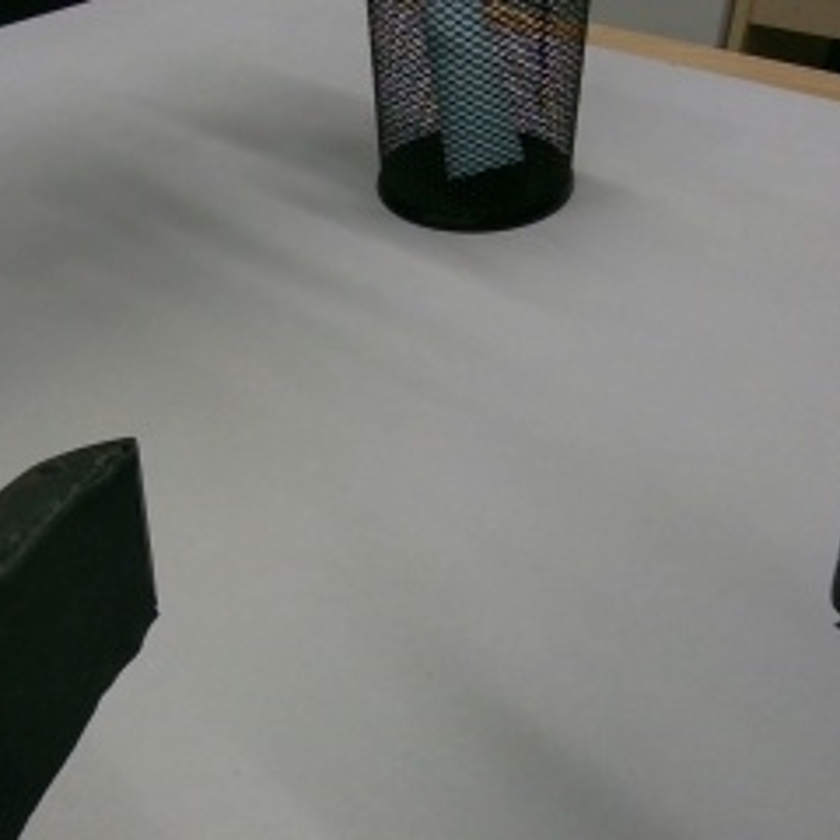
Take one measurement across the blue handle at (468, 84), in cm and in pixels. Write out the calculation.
True size ≈ 2.1 cm
Edges: (440, 90), (502, 79)
Size in the image = √((502 - 440)² + (90 - 79)²) = 63 px
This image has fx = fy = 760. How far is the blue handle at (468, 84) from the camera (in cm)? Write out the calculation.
Distance from the camera = focal length × true size / size in the image = 760 × 2.1 / 63 = 25.3 cm
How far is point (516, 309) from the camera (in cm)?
26.0
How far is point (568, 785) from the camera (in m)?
0.148
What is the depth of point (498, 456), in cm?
21.1
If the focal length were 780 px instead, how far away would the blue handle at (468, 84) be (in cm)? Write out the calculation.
Distance from the camera = focal length × true size / size in the image = 780 × 2.1 / 63 = 26.0 cm
